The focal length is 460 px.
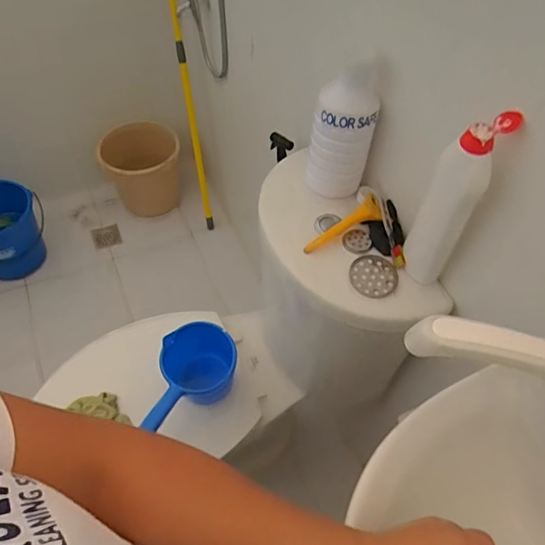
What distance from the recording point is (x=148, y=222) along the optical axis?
5.840ft

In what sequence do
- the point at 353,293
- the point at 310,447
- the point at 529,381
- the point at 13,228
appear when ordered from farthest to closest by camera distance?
1. the point at 13,228
2. the point at 310,447
3. the point at 353,293
4. the point at 529,381

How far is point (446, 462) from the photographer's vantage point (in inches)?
18.04

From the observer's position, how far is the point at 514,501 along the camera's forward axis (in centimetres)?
47.5

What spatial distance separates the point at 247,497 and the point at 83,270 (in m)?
1.471

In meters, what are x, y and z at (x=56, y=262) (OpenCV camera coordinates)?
(-0.769, -0.035, 1.631)

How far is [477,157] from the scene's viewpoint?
0.499 m

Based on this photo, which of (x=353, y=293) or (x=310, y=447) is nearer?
(x=353, y=293)

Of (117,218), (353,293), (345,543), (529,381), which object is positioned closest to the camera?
(345,543)

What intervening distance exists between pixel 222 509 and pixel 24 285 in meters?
1.517

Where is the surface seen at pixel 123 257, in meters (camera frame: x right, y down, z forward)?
(-0.548, -0.055, 1.688)

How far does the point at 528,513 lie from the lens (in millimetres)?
473

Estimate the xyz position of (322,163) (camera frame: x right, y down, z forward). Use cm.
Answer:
(8.2, -17.7, 74.8)

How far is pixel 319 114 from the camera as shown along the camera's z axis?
0.684 m

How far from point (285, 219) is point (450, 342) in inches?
22.43

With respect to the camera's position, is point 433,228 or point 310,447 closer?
point 433,228

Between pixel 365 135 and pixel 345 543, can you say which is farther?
pixel 365 135

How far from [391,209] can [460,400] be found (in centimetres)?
37.3

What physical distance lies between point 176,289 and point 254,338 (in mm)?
713

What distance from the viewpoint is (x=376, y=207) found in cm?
75.6

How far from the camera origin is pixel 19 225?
61.68 inches

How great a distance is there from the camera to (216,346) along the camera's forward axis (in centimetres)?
87.8

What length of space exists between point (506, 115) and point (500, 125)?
0.012 m
